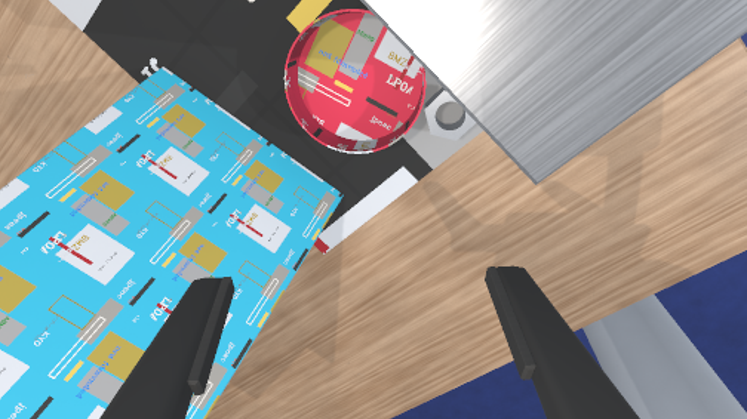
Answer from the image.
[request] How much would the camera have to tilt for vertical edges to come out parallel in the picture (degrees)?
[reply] 61
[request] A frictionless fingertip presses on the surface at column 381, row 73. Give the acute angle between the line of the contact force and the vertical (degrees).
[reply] 0
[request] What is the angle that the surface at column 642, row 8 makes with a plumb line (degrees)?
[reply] 90
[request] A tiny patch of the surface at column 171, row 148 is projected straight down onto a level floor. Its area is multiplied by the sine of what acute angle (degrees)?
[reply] 31
